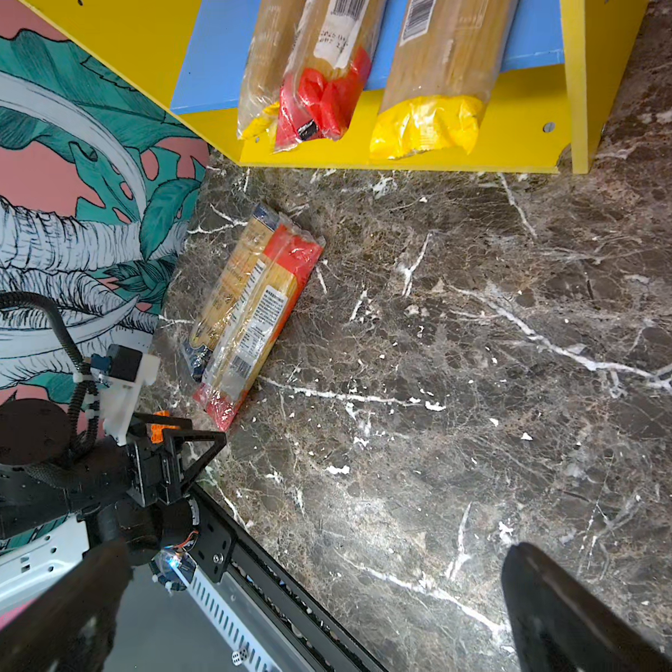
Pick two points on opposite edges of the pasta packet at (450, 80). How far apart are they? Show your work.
Actual size ≈ 7.4 cm
Edges: (392, 64), (490, 91)
Size in pixels = √((490 − 392)² + (91 − 64)²) = 102 px
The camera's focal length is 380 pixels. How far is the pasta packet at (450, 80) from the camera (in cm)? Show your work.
Distance = focal length × actual size ÷ size in pixels = 380 × 7.4 ÷ 102 = 27.6 cm
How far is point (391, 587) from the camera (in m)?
0.389
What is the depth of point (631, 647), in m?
0.062
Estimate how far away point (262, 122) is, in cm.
37.0
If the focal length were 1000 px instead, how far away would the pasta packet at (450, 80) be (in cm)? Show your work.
Distance = focal length × actual size ÷ size in pixels = 1000 × 7.4 ÷ 102 = 72.5 cm
